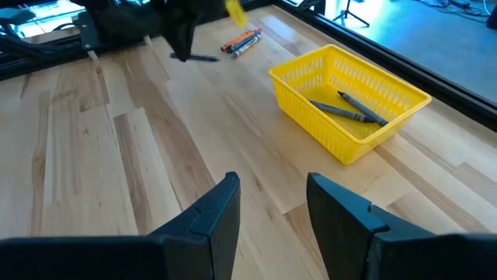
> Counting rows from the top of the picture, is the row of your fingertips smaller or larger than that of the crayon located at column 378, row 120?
larger
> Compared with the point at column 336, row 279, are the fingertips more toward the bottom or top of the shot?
top
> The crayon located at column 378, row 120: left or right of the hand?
right
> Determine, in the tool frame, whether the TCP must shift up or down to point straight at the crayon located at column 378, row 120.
down
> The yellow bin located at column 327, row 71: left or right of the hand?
right
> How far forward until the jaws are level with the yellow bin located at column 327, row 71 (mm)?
280 millimeters
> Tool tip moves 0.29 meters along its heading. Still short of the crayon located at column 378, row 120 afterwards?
no
